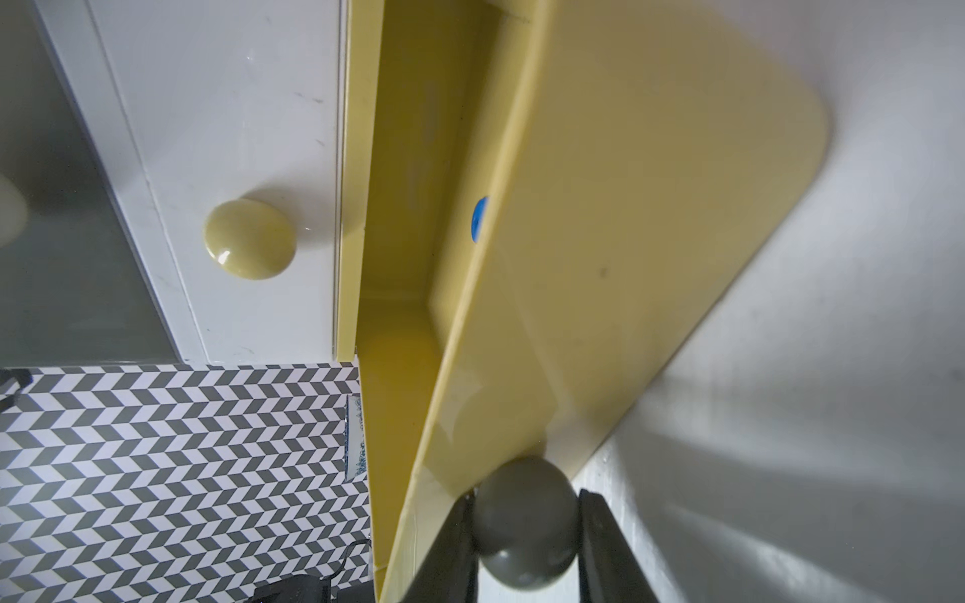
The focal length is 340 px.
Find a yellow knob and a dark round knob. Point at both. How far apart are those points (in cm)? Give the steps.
Yellow knob: pixel (249, 233), depth ≈ 12.4 cm
Dark round knob: pixel (524, 511), depth ≈ 7.4 cm
Offset across the image ≈ 11.8 cm
Depth offset = 12.4 − 7.4 = 5.0 cm
Straight-line distance = √(offset across the image² + depth offset²) = √(11.8² + 5.0²) = 12.8 cm
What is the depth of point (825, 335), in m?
0.055
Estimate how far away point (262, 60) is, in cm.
10.6
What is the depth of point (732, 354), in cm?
6.9
